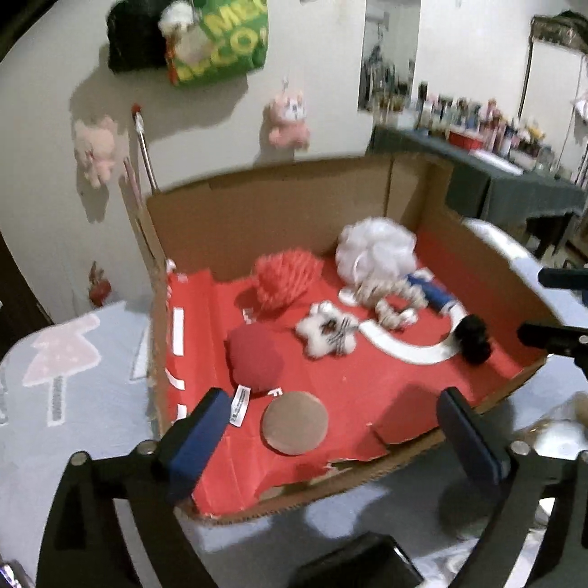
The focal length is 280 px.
A cursor meant for the white furry toy was placed on the blue roll by mistake. Which direction, as seen in this photo, corrects it: left or right?
A: left
B: right
Answer:
A
Asked to hand over the right-hand one of the two as seen in the picture, which would you give, the white furry toy or the blue roll?
A: the blue roll
B: the white furry toy
Answer:
A
